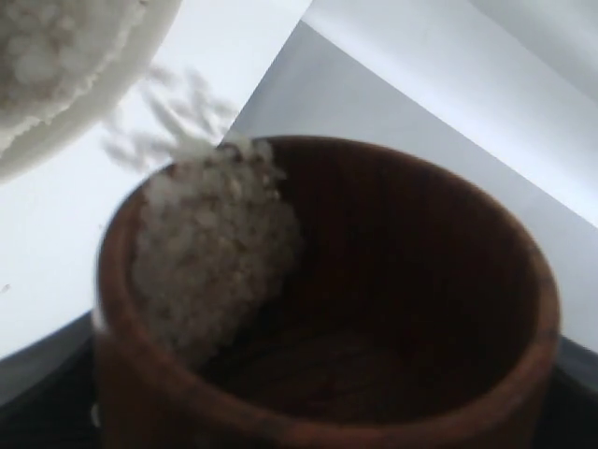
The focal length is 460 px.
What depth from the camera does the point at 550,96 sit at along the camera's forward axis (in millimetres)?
321

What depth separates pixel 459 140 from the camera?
36.6 centimetres

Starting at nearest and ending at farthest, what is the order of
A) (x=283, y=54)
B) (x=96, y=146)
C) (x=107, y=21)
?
(x=107, y=21) < (x=96, y=146) < (x=283, y=54)

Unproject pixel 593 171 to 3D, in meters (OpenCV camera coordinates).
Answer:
(0.203, -0.024, 0.319)

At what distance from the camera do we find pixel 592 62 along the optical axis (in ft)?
1.035

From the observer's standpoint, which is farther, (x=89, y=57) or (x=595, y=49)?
(x=595, y=49)

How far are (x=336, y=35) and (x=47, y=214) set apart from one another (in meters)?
0.242

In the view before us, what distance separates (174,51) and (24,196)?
102 millimetres

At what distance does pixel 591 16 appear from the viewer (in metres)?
0.315

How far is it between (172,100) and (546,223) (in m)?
0.282

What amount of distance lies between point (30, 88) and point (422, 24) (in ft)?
0.914

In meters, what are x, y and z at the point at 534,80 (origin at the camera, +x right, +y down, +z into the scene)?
(0.164, -0.087, 0.323)

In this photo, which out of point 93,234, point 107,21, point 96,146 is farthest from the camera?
point 93,234

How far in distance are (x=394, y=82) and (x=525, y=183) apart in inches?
4.96

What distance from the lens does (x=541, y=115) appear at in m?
0.324

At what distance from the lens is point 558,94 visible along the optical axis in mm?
320

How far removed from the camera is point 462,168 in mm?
367

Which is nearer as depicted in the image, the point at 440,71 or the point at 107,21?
the point at 107,21

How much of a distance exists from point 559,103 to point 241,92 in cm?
22.2

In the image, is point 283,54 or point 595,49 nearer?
point 595,49

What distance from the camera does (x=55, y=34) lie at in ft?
0.423

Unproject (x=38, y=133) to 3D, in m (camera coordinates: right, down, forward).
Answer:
(-0.078, -0.022, 0.140)

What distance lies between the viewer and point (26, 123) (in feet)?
0.450
